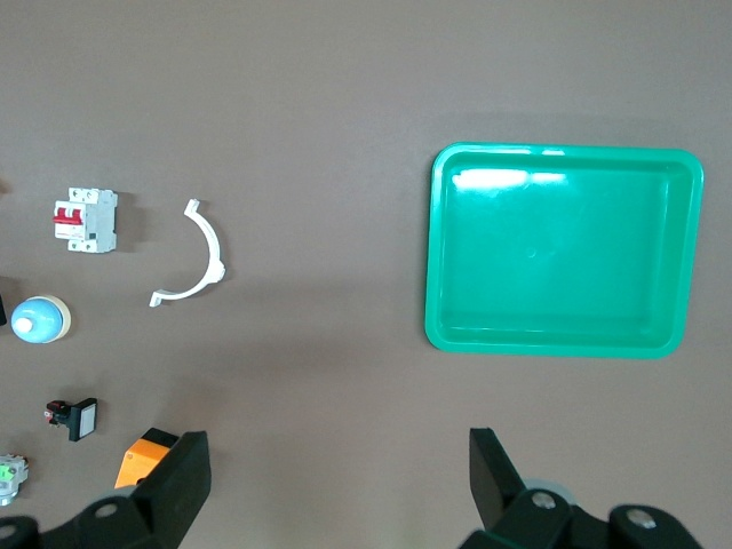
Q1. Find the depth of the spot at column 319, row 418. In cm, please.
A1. roughly 62.3 cm

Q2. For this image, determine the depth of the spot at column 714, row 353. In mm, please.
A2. roughly 598 mm

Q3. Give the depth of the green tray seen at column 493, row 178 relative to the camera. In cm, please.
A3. roughly 57.0 cm

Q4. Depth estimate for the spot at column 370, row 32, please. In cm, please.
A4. roughly 54.8 cm

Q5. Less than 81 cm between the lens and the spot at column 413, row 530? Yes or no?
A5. yes

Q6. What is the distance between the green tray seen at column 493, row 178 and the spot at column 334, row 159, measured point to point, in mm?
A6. roughly 207 mm

